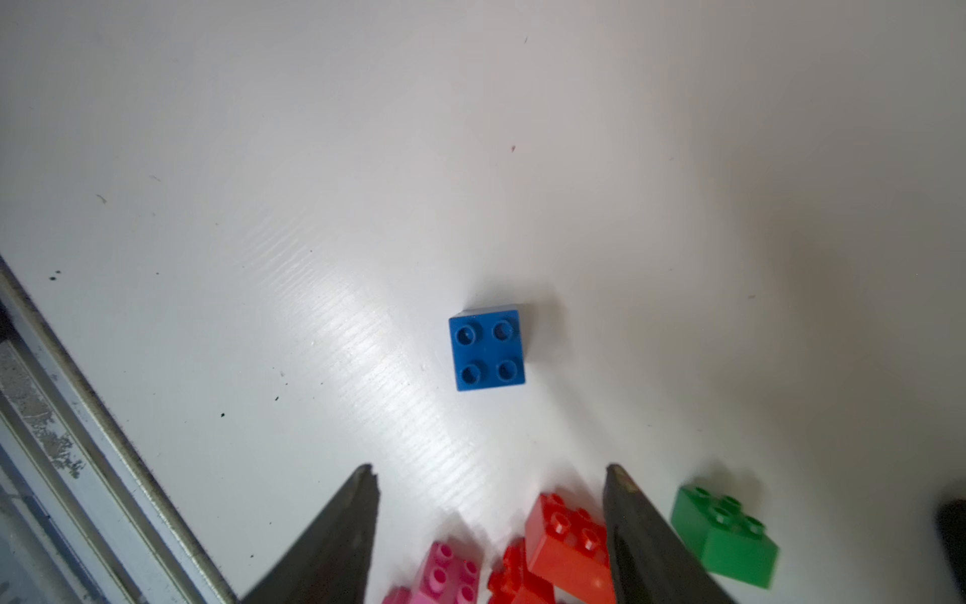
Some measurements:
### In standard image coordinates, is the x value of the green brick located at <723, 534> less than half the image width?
no

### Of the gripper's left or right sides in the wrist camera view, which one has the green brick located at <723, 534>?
right

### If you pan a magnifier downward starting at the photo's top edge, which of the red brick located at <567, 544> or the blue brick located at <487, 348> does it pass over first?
the blue brick

